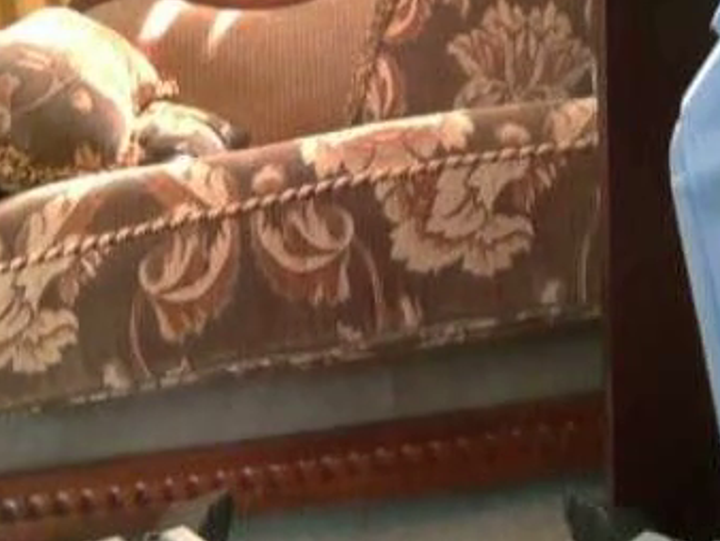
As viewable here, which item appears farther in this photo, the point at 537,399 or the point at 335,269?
the point at 537,399

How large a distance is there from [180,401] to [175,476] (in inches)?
3.39

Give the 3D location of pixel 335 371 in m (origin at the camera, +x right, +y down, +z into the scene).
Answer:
(-0.036, 0.110, 1.004)

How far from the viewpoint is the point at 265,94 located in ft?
5.62

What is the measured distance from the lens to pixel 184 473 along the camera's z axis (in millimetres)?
1021

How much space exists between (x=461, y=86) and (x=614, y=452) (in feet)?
3.05

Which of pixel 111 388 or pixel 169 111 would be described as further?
pixel 169 111

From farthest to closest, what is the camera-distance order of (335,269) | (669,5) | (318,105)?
(318,105) > (335,269) > (669,5)

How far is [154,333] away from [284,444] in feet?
0.77

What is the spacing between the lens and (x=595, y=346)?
998 millimetres

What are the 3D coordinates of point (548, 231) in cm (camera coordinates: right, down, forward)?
(24.5, -3.9, 90.2)

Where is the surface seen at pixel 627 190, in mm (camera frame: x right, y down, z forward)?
(232, -52, 600)

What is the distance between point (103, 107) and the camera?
117.4 cm

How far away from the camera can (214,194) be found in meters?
0.92

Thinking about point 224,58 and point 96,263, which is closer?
point 96,263

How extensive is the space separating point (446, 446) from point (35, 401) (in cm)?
57.5

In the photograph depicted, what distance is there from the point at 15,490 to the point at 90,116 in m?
0.46

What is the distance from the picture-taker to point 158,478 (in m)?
1.02

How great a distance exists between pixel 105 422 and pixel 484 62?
92.5 centimetres

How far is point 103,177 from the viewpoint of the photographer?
966mm

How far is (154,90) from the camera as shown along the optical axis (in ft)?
5.34

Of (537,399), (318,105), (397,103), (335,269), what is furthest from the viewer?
(318,105)

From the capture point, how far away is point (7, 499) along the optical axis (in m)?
1.02
